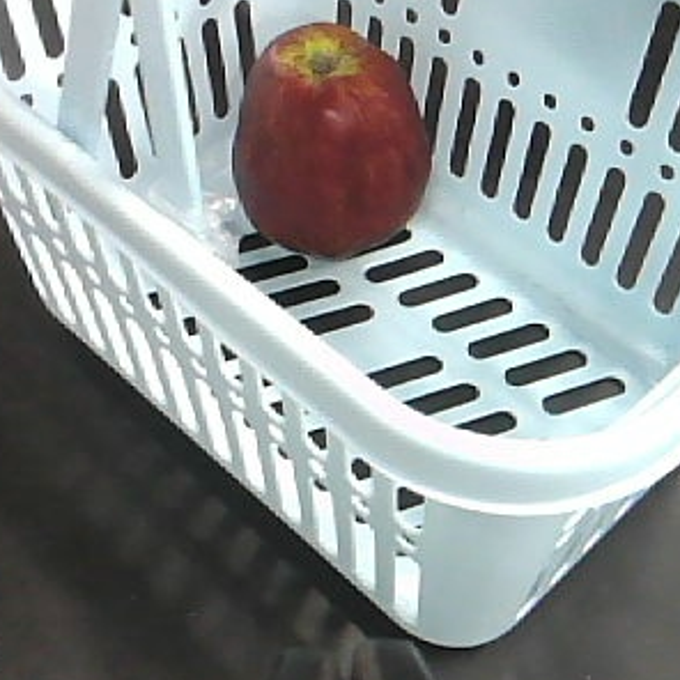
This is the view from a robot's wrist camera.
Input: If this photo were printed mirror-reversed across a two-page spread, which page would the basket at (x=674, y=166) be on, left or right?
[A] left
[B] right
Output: [A]
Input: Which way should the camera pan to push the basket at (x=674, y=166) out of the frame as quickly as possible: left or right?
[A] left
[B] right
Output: [A]
